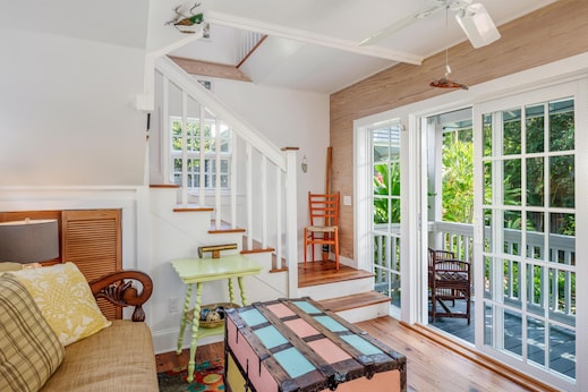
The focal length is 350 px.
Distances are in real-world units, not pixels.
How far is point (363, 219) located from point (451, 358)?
5.54 feet

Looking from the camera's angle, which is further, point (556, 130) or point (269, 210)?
point (269, 210)

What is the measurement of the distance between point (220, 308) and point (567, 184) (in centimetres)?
258

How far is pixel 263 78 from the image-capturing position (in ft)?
13.1

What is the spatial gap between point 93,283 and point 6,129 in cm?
113

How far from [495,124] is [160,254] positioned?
2.82 metres

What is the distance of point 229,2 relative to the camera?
2289mm

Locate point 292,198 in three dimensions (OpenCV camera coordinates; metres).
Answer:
(-0.01, 0.02, 3.17)

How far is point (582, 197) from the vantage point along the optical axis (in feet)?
6.97

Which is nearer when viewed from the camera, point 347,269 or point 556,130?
point 556,130

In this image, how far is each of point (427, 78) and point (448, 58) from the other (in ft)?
0.81

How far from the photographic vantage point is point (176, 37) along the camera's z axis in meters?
2.09

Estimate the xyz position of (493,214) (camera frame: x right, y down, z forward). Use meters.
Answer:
(1.55, 0.14, 2.66)

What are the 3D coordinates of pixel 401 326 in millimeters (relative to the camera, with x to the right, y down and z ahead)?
(1038, 1256, 3348)

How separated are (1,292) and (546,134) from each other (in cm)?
313

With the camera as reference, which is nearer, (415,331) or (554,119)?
(554,119)

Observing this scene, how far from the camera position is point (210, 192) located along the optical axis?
13.1ft

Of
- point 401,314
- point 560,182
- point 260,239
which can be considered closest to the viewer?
point 560,182

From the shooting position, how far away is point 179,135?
4147 mm

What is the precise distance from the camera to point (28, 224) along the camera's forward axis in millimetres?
2207

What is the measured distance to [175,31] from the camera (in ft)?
6.62

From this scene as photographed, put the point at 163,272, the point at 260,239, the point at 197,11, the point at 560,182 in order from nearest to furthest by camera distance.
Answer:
1. the point at 197,11
2. the point at 560,182
3. the point at 163,272
4. the point at 260,239

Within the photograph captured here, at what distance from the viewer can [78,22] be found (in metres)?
1.73
